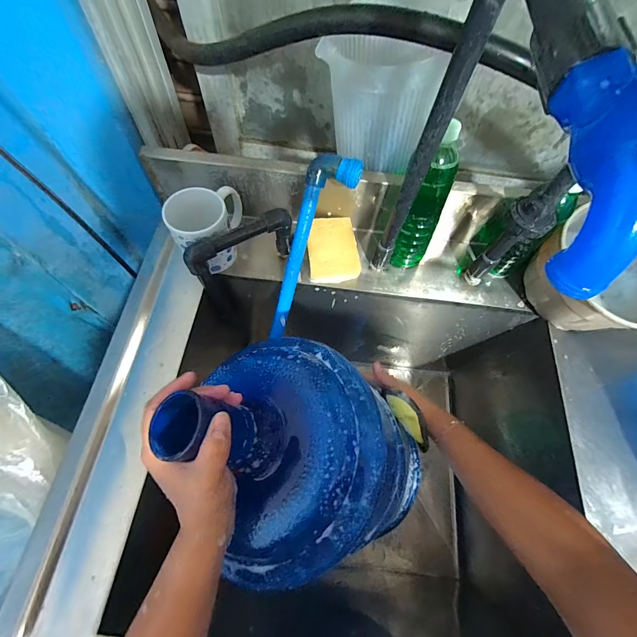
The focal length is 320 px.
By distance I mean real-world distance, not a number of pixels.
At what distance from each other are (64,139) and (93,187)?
89 millimetres

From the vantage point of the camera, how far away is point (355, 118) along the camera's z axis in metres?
0.38

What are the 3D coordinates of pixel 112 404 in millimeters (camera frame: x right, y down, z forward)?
(-260, 108, 400)

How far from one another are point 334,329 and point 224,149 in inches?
18.09

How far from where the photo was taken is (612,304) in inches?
16.79

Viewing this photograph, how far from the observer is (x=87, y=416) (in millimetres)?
392

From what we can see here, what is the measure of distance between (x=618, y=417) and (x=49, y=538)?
70.1 cm

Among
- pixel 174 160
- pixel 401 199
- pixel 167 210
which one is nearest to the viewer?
pixel 401 199

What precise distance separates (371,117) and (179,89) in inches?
21.50

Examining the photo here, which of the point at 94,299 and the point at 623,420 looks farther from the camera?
the point at 94,299

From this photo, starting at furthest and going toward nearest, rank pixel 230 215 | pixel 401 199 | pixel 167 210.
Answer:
pixel 230 215 > pixel 167 210 > pixel 401 199

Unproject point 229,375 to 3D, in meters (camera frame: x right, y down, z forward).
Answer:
(-0.103, 0.066, 0.367)

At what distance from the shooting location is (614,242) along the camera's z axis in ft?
0.35

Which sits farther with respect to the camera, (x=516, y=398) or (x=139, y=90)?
(x=516, y=398)

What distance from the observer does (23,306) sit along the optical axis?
1.568ft

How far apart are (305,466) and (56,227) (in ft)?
1.81

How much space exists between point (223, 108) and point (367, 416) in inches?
20.48

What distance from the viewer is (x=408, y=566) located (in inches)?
24.91

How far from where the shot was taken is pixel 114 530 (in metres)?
0.34

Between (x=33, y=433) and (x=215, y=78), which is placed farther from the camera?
(x=215, y=78)

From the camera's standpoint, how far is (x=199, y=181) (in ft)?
1.55

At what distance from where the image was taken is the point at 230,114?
1.722ft

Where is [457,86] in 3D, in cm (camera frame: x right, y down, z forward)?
(11.0, -18.3, 25.1)
